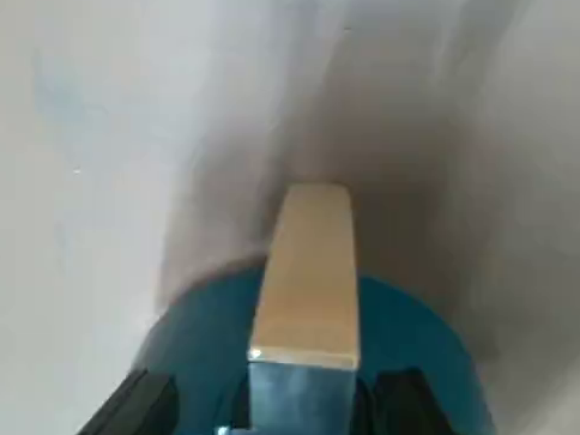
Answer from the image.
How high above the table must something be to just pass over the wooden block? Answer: 4.8 inches
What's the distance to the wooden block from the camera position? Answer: 6.0 inches
